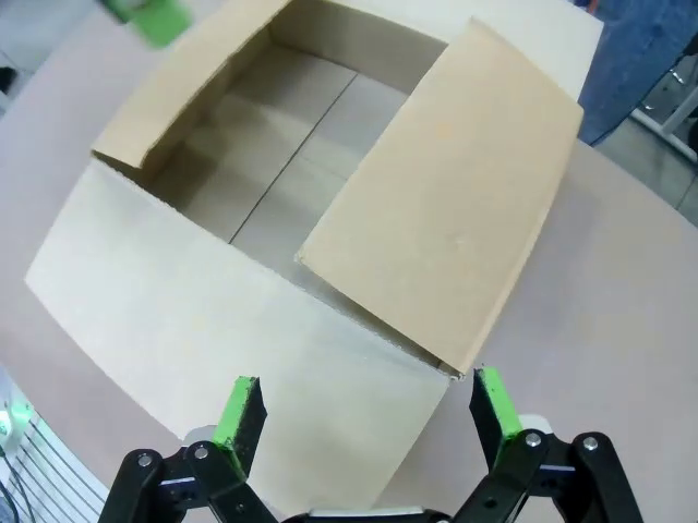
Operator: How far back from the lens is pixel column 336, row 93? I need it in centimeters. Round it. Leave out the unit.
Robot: 40
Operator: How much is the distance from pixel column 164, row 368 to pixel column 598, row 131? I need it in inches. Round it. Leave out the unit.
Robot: 38
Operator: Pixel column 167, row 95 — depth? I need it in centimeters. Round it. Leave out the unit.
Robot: 25
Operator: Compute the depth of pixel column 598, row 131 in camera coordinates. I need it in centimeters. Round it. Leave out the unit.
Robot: 75
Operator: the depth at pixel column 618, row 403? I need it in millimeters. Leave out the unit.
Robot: 304
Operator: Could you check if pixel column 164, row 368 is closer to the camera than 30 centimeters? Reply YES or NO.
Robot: YES
